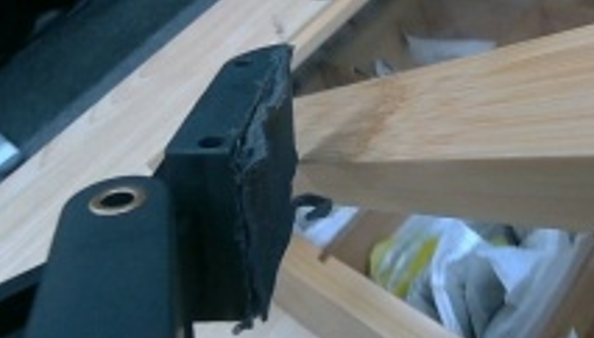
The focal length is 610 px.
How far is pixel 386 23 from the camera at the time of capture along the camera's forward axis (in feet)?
0.92

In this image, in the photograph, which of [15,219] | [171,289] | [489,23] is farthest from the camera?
[15,219]

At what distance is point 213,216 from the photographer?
8.3cm

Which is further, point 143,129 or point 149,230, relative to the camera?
point 143,129

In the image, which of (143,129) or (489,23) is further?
(143,129)

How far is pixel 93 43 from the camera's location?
1974 millimetres

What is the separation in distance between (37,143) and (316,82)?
159.3 centimetres

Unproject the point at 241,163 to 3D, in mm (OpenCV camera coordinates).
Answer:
(-7, -1, 82)

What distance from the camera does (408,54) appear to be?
0.960 ft

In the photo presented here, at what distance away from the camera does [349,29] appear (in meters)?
0.27

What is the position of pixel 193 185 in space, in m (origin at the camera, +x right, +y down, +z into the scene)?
(-0.013, 0.002, 0.082)

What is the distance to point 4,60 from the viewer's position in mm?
2092

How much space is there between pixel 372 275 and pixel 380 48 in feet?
0.39

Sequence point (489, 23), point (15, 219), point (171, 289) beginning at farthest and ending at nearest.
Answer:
point (15, 219), point (489, 23), point (171, 289)

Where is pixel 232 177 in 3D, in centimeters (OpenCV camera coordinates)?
(-0.8, 0.1, 8.0)

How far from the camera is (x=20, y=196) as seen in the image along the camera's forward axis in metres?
0.41

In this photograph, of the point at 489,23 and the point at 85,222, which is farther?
the point at 489,23

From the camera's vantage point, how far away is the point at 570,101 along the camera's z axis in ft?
0.23

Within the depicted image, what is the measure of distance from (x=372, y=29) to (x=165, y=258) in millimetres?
226

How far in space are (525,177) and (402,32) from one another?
0.23m

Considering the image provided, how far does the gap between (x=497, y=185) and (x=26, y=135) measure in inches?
72.13

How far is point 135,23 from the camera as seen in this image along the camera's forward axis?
6.446ft

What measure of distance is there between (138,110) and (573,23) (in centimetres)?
29.7
